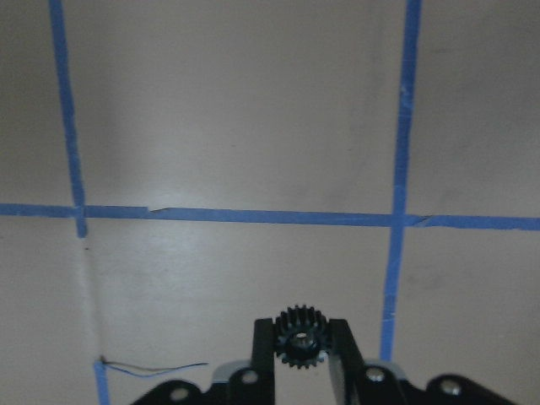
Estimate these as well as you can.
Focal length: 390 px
width of the small black bearing gear in scene: 2.0 cm.
